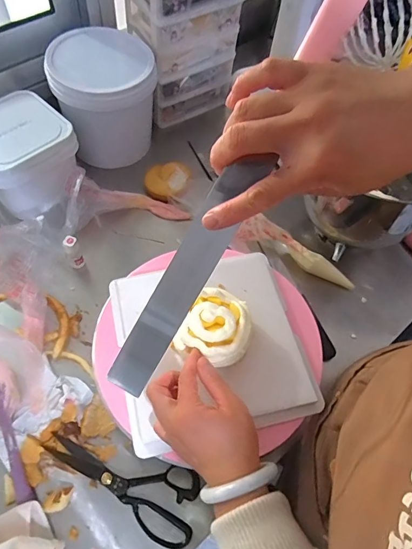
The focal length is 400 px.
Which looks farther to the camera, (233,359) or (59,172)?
(59,172)

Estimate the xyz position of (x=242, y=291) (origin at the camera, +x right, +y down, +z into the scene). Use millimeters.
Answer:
(49, 23, 548)

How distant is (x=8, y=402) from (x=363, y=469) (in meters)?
0.474

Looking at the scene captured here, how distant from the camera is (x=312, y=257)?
70.9cm

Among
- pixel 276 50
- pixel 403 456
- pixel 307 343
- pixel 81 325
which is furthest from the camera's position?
pixel 276 50

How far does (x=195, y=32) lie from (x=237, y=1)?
9.7 centimetres

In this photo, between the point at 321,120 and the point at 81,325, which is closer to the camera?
the point at 321,120

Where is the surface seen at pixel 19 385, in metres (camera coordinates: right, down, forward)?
(-0.277, 0.164, 0.587)

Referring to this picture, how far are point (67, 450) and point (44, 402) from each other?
0.080 meters

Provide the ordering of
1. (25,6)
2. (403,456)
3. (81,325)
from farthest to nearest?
(25,6)
(81,325)
(403,456)

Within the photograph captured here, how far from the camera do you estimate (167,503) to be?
1.772 ft

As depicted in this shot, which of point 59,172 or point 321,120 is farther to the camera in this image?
point 59,172

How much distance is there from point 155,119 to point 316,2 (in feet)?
1.276

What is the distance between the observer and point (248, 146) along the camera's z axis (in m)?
0.259

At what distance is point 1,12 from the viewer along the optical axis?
5.537ft

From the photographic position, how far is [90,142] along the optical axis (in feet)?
2.523

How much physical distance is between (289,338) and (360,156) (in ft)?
1.068

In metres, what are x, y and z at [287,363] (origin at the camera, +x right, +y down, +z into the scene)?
(0.101, 0.111, 0.506)

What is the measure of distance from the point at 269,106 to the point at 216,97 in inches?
29.26

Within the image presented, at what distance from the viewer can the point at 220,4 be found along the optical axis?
2.489 feet

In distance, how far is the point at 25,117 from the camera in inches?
27.31

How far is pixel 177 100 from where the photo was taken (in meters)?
0.869

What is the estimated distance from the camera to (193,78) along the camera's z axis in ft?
2.788
